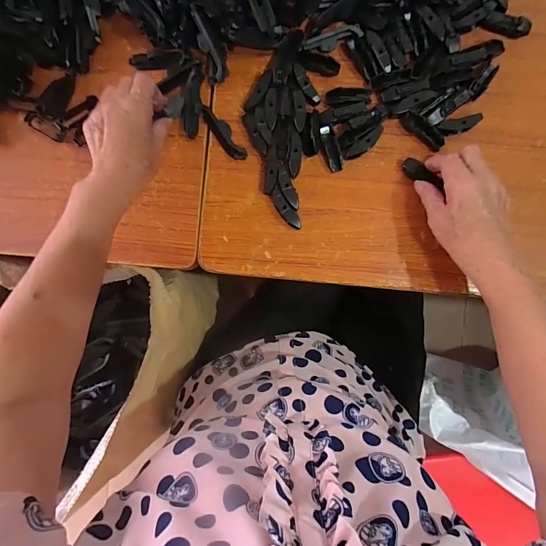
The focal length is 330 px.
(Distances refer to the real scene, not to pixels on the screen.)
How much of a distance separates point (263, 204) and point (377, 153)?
0.15 m

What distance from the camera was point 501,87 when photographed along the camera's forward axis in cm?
37.4

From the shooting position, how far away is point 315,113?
14.79 inches

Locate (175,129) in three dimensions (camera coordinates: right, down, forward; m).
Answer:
(-0.116, -0.171, 0.394)

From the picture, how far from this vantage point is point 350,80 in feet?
1.27

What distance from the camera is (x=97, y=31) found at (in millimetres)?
388

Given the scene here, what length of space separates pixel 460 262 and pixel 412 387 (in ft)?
0.79

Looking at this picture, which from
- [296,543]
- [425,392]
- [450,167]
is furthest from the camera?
[425,392]

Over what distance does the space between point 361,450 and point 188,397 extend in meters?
0.25

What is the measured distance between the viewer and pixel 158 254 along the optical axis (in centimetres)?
39.4

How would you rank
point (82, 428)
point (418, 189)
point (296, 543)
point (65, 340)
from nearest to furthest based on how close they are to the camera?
point (296, 543) < point (65, 340) < point (418, 189) < point (82, 428)

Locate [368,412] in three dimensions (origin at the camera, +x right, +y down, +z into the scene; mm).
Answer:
(104, 152, 360)

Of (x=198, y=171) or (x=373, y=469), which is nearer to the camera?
(x=373, y=469)

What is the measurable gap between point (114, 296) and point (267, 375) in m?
0.24

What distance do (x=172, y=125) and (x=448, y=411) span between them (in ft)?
1.94

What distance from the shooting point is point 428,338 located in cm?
100.0

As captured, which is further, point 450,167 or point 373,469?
point 450,167

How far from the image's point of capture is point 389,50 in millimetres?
375

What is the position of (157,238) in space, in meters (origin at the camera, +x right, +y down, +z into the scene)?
(-0.138, -0.042, 0.394)

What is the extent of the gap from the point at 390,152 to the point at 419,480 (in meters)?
0.33

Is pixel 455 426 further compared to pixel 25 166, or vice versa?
pixel 455 426

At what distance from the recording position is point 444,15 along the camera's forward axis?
0.37 metres

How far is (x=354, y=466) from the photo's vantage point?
0.859ft
